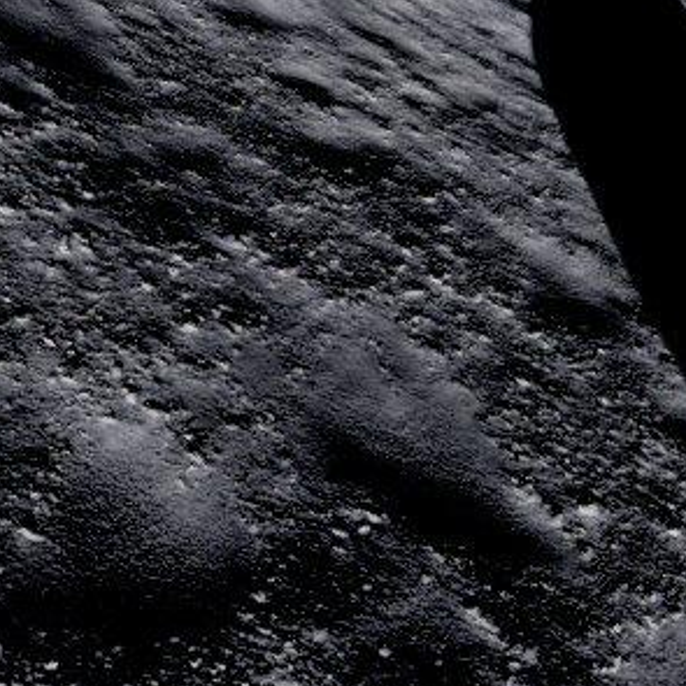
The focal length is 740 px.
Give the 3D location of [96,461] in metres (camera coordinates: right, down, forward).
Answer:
(-1.07, 0.50, 3.23)

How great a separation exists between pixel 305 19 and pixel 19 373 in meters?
5.71

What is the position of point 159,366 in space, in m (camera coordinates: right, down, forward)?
(-0.92, 0.11, 3.71)

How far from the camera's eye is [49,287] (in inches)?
145

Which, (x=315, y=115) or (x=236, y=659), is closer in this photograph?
(x=236, y=659)

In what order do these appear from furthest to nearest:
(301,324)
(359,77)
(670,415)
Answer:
(359,77) > (670,415) > (301,324)

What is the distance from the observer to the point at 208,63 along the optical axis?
20.1 ft

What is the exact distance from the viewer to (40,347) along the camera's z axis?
3431 millimetres

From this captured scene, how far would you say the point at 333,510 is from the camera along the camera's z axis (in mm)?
3692

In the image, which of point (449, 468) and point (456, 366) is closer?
point (449, 468)

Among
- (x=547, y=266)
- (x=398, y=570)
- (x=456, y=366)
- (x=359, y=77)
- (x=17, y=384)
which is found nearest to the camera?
(x=17, y=384)

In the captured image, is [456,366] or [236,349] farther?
[456,366]

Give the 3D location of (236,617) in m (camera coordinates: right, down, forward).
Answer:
(-0.44, 1.04, 3.14)

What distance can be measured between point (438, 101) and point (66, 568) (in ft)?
20.2

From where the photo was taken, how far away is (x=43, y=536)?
9.61 feet

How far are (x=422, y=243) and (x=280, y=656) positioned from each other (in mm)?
3335

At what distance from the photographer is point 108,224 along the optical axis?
13.8 feet

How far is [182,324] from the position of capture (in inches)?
156

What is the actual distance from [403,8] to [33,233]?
22.2ft

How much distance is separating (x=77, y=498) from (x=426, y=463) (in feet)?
6.07

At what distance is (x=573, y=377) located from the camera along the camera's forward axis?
537cm

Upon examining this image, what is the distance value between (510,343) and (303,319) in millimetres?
1595

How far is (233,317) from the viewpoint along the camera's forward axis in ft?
13.8
